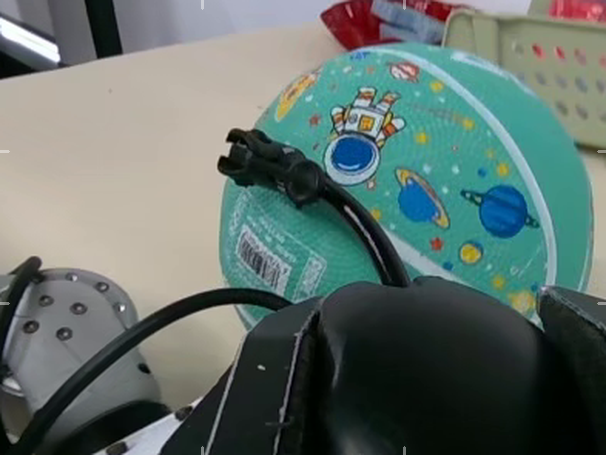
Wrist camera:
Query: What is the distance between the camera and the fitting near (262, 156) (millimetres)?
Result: about 217 mm
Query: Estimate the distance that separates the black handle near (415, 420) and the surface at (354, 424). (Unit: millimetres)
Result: about 7 mm
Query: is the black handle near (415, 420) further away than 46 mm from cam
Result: yes
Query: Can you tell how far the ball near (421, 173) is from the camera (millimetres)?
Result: about 225 mm
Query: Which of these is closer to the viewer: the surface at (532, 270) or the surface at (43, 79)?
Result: the surface at (532, 270)
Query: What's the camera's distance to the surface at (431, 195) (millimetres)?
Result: about 222 mm
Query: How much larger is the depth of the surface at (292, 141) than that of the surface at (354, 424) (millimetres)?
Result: about 180 mm
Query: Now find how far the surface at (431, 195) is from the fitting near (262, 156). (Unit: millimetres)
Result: about 62 mm
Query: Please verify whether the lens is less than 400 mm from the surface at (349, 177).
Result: yes
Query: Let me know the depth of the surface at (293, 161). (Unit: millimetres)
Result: about 217 mm
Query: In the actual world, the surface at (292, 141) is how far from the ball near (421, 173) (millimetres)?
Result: about 55 mm
